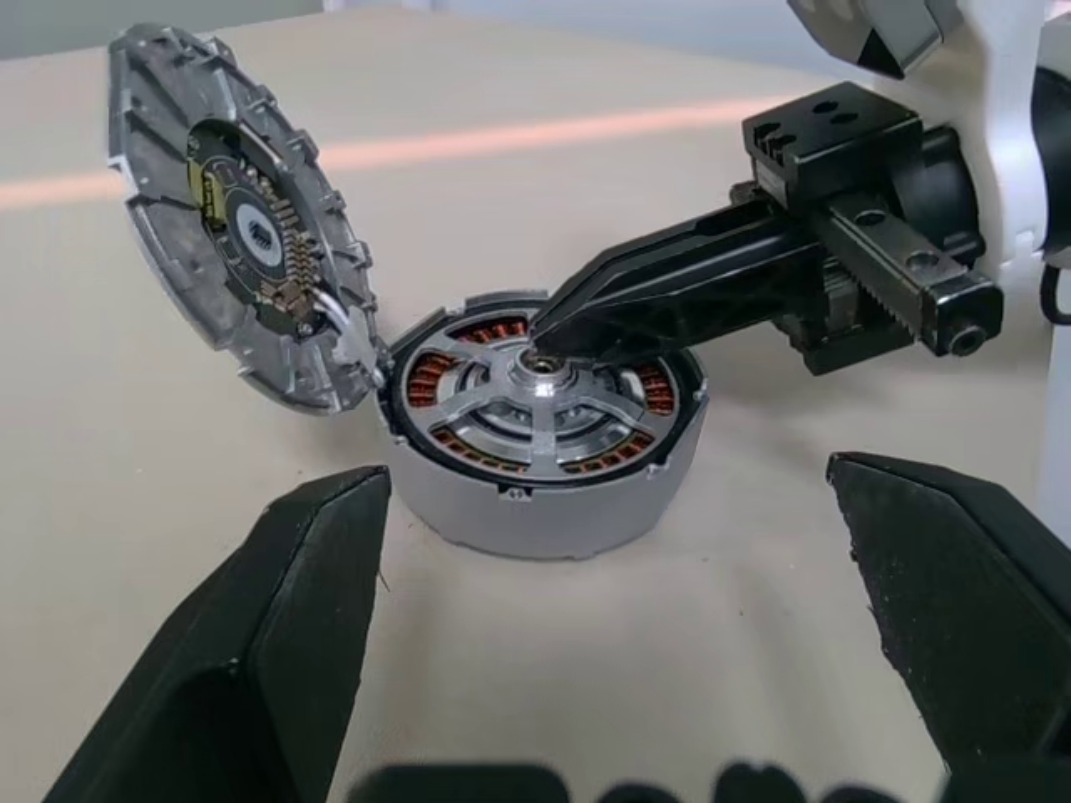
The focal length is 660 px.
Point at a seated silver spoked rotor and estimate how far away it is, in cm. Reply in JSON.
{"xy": [541, 407], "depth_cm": 16.6}
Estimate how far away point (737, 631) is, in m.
0.15
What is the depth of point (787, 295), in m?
0.16
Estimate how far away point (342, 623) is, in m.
0.08
